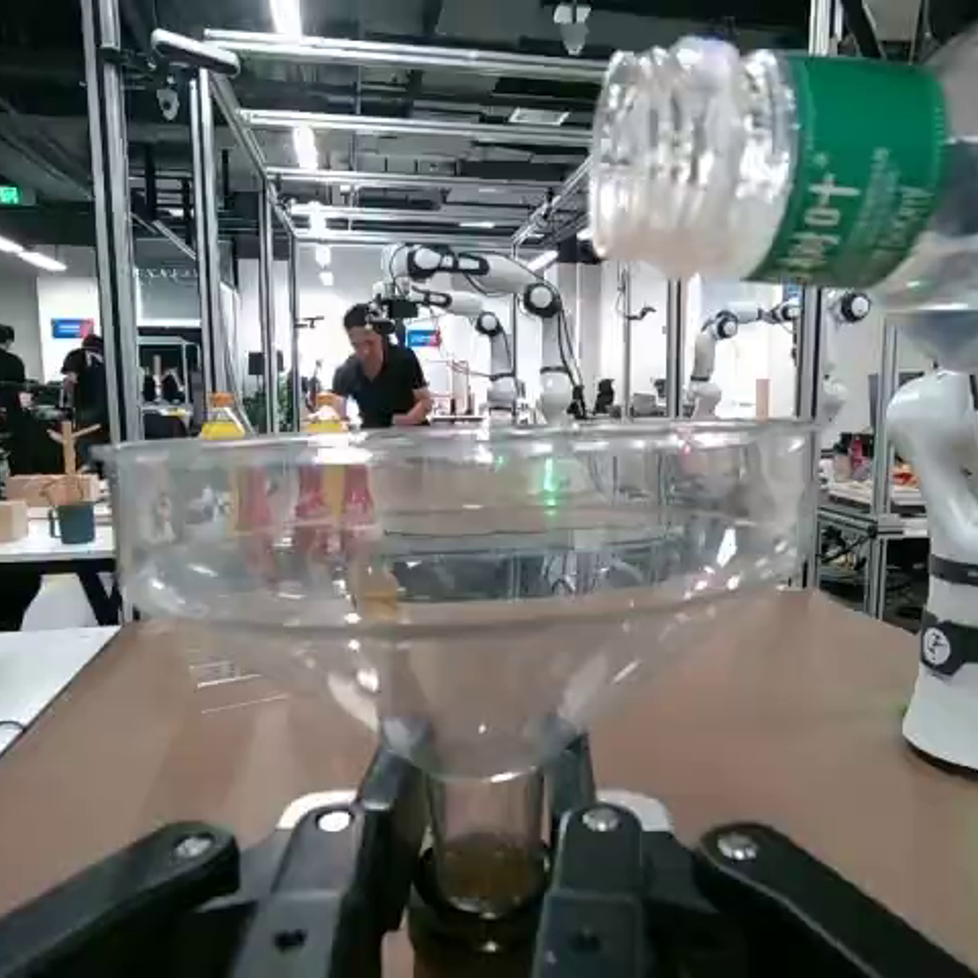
1. Current distance from fingertips to the funnel?
[A] 6.8 centimeters
[B] 14.2 centimeters
A
